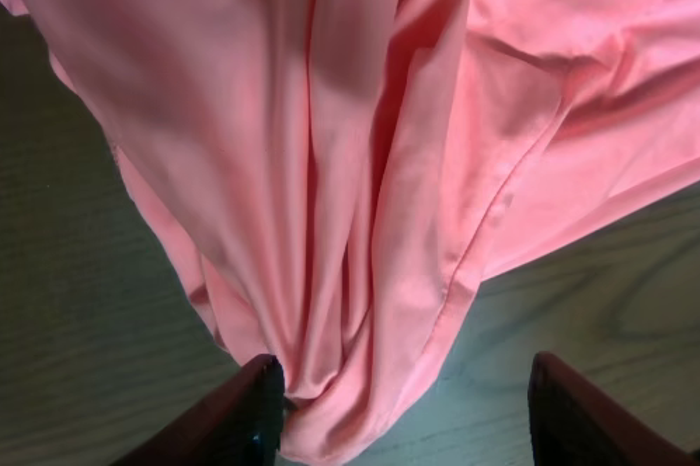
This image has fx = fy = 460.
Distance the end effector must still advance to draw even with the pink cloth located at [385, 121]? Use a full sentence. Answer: Projected onto the approach axis, the distance from the fingertips to the pink cloth located at [385, 121] comes to 3.5 inches.
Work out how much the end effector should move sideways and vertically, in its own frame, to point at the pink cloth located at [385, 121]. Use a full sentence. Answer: The sideways and vertical offset from the gripper's axis to the pink cloth located at [385, 121] is 0.1 inches to the left and 1.2 inches up.
